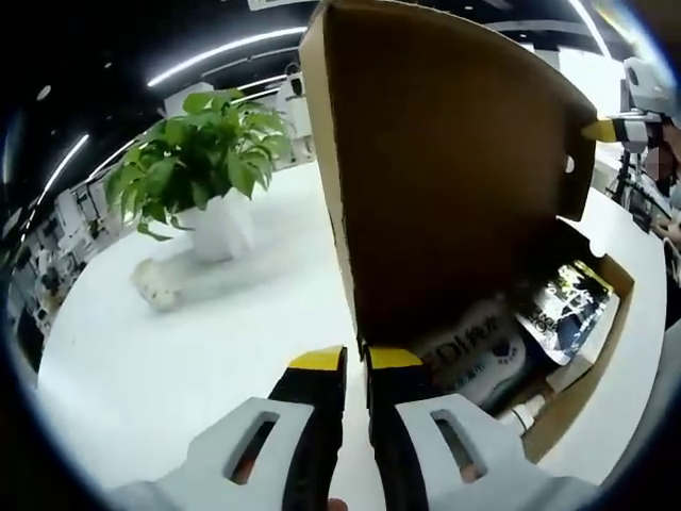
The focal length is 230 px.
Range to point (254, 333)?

0.253 m

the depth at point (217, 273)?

0.366 m

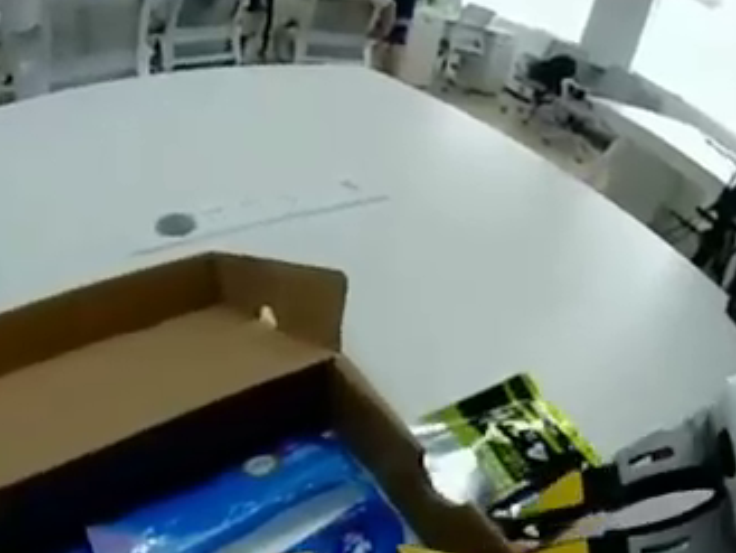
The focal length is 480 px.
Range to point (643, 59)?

3.813 m

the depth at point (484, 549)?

0.162 m

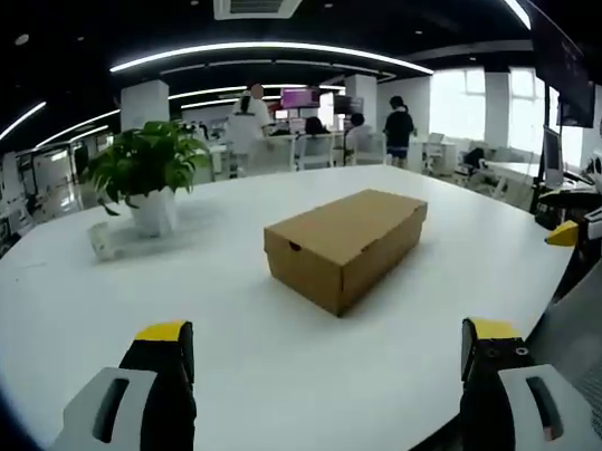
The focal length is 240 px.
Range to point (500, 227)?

0.497 m

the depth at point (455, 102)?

4.164 m

